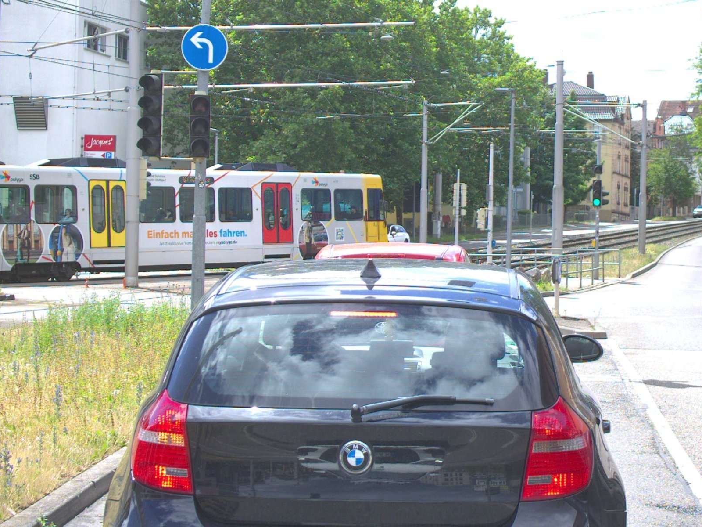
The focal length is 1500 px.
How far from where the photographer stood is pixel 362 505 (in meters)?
4.34

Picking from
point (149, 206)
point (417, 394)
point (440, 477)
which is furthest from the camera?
point (149, 206)

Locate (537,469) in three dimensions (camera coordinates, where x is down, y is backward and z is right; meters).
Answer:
(0.60, -4.40, 0.55)

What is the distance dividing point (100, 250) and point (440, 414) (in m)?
41.6

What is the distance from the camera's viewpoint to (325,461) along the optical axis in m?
4.45

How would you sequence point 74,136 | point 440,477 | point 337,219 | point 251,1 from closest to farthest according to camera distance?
point 440,477, point 337,219, point 74,136, point 251,1

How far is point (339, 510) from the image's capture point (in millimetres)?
4436

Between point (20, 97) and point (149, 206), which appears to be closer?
point (149, 206)

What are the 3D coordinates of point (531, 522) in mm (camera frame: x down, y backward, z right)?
(745, -4357, 525)

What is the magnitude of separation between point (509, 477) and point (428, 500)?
25 cm

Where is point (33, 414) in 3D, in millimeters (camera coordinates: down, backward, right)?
(1066, -10727, -2259)

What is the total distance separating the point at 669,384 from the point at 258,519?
1205 cm

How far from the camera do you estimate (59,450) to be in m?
9.20

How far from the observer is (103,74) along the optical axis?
6996cm

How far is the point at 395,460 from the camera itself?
4358 millimetres

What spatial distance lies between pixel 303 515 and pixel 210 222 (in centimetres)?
4442

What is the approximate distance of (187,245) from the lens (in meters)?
47.8

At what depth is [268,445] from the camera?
4.39m

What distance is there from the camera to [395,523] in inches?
171

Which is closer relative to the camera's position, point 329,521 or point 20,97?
point 329,521

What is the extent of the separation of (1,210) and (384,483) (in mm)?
39613

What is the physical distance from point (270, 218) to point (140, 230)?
10.8 metres

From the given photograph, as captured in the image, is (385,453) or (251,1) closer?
(385,453)
